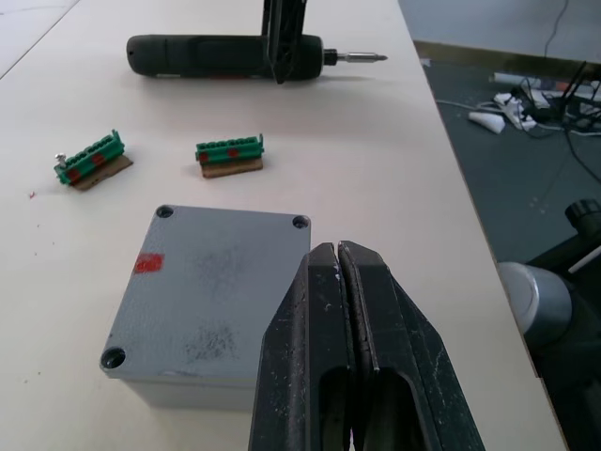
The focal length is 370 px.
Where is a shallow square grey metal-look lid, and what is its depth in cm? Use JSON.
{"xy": [213, 272], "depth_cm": 14.0}
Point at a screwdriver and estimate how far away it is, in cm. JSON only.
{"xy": [155, 55], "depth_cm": 29.6}
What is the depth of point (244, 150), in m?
0.24
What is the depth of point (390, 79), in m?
0.34
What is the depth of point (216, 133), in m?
0.27
